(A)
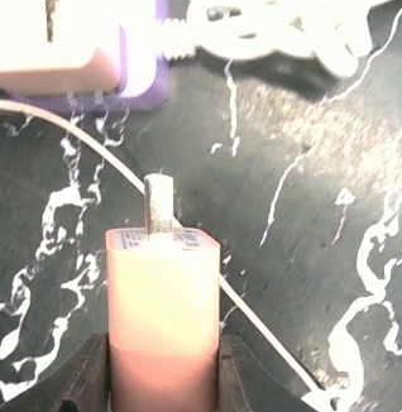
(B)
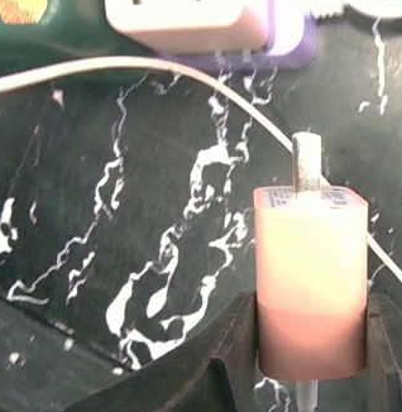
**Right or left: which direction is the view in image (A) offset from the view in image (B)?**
Right

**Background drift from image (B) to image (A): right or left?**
Left

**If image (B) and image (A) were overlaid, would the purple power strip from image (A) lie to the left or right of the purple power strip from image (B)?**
Left

